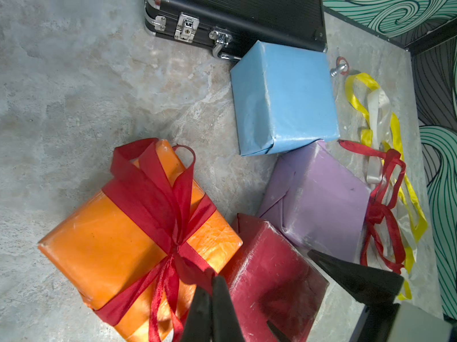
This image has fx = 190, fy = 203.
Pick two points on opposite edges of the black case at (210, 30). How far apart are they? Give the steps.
True span ≈ 28.6 cm
Edge pixels: (148, 30), (325, 30)
Span in pixels = 325 − 148 = 177 px
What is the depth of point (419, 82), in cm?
57.6
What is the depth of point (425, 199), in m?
0.509
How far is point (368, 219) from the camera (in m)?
0.404
